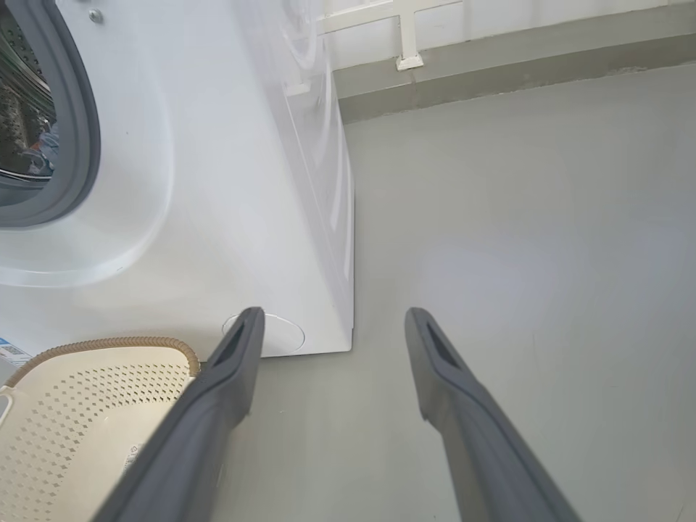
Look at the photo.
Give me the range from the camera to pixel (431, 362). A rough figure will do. Depth: 83 mm.
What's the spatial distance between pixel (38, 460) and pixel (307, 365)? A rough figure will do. Somewhere around 364 mm.
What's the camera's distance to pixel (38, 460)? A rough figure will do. That's 412 mm.
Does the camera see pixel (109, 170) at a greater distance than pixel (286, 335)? nope
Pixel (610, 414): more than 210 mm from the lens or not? yep
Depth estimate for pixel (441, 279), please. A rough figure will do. Pixel (441, 279) sits about 560 mm away.
